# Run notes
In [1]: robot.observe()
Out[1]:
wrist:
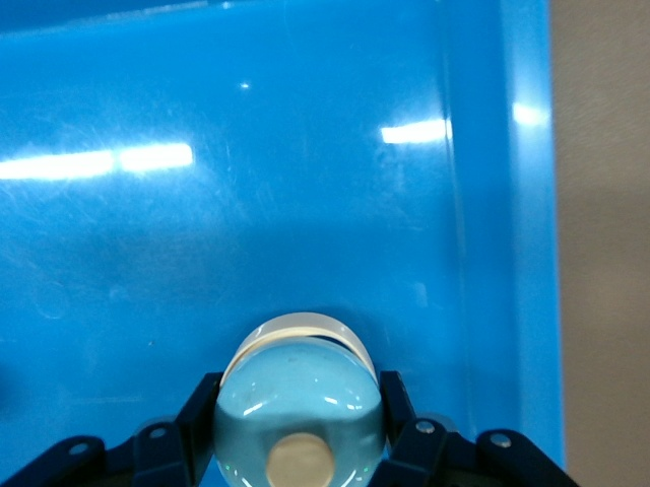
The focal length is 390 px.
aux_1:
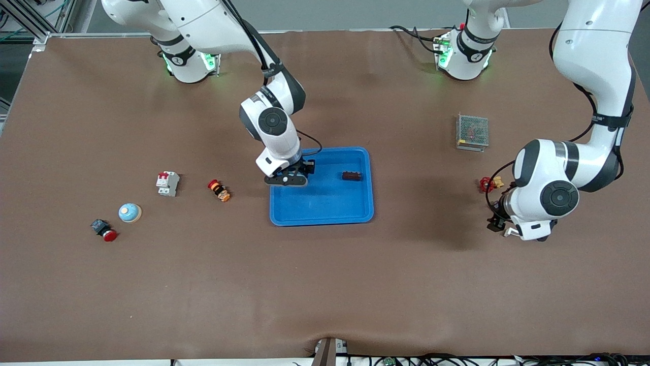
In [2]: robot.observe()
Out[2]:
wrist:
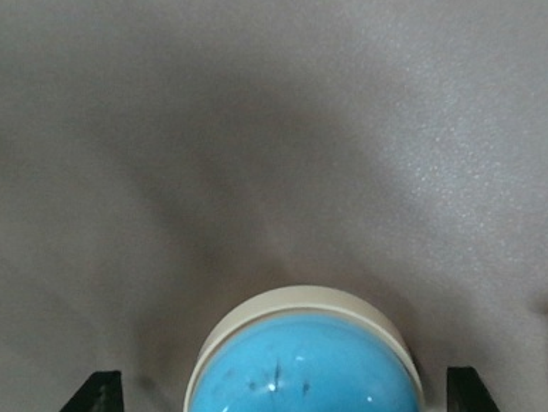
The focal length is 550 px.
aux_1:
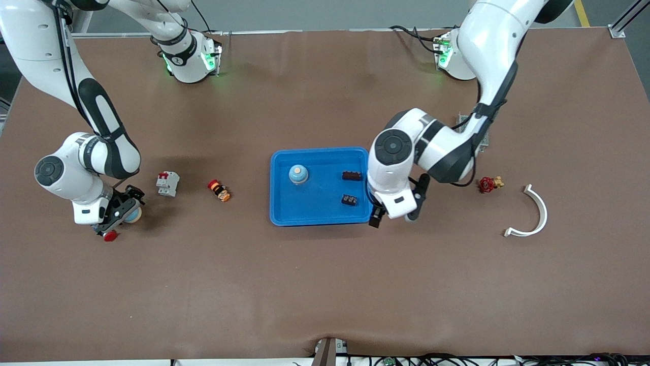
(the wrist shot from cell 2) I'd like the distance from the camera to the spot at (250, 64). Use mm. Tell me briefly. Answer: Looks like 141 mm.
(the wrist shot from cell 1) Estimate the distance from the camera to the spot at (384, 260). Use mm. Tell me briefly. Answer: Looks like 159 mm.
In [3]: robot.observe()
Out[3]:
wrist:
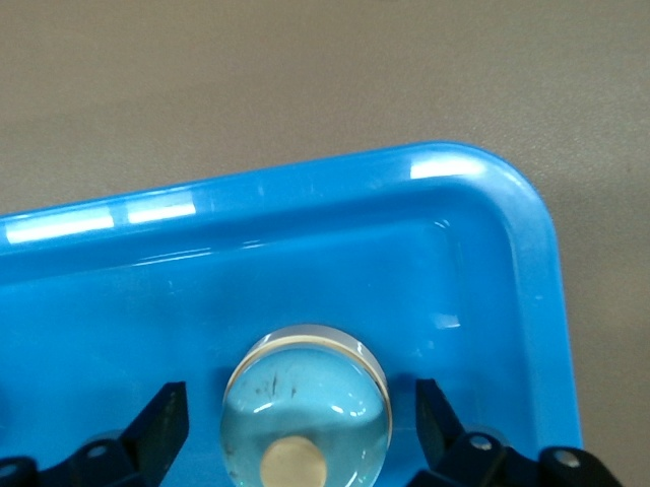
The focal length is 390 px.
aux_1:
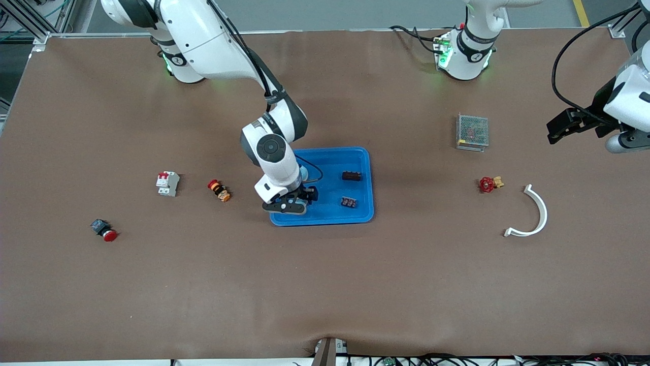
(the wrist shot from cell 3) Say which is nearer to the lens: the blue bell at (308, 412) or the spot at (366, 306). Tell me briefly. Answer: The blue bell at (308, 412) is closer to the camera.
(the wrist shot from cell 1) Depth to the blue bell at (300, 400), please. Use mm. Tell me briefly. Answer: The blue bell at (300, 400) sits about 116 mm away.
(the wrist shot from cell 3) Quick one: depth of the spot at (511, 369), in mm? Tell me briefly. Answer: 131 mm.
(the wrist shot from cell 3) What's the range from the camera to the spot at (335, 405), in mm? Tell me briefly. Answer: Somewhere near 123 mm.
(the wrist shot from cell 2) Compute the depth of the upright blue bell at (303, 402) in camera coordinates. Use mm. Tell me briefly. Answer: Around 121 mm.
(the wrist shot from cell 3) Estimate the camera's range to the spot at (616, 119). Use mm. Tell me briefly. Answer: Depth: 145 mm.
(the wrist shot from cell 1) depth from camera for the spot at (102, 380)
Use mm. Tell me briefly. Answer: Around 173 mm.
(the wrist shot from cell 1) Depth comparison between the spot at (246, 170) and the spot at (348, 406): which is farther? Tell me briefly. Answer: Looks like the spot at (246, 170).
